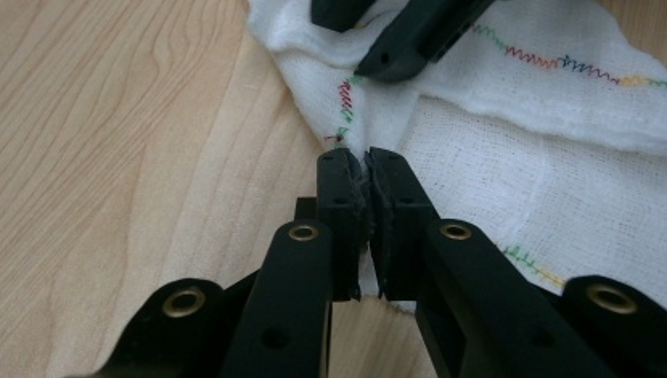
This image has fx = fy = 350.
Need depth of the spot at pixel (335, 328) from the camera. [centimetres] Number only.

10.7

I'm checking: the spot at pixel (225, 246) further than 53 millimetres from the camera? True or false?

True

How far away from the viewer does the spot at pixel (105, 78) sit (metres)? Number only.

0.148

